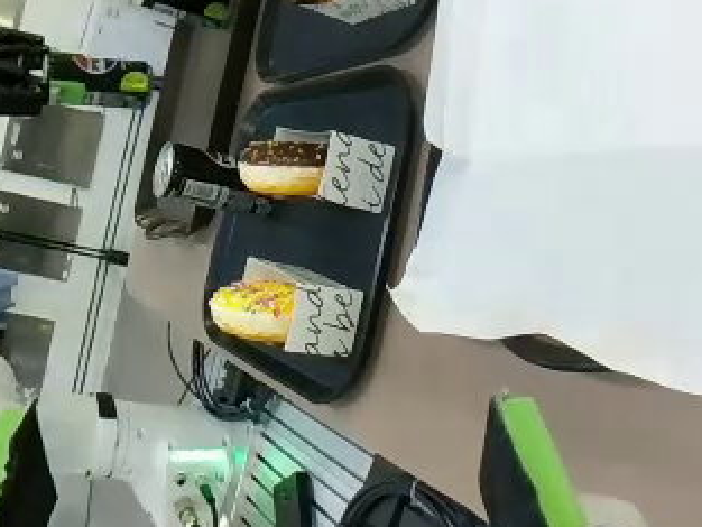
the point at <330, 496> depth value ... 34.5 in
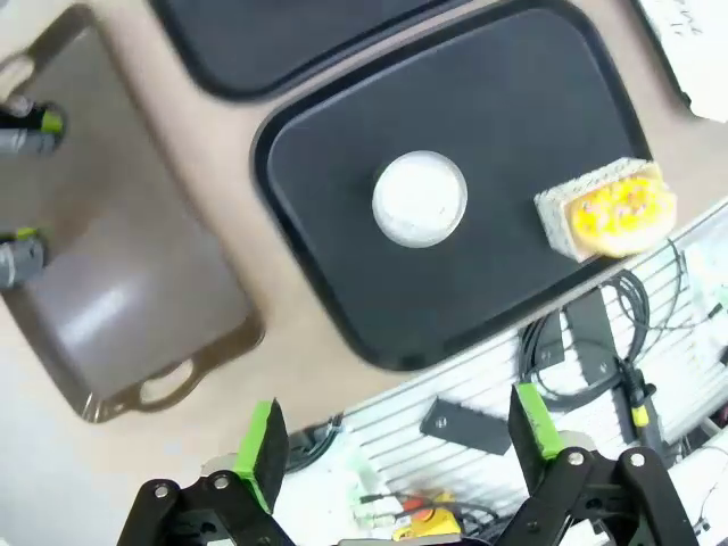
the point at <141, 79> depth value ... 12.1 in
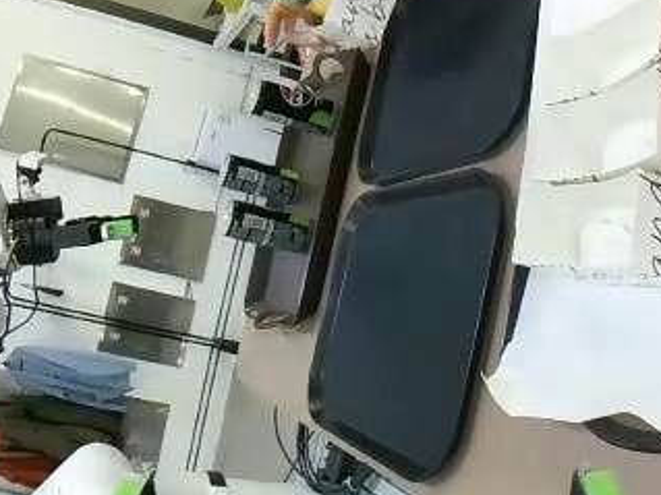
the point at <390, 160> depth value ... 32.9 in
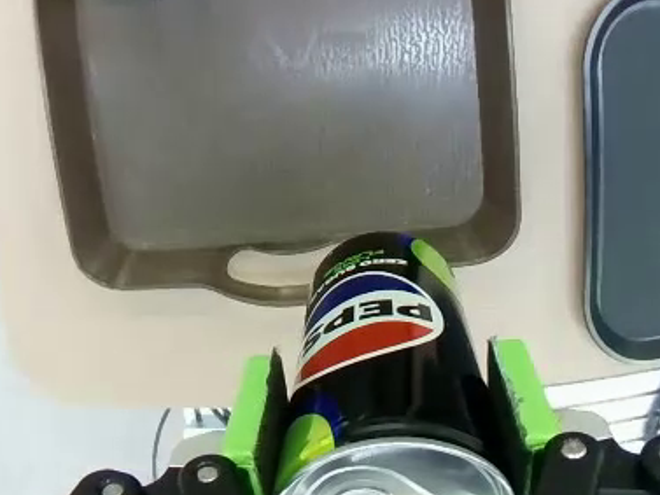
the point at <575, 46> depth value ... 14.2 in
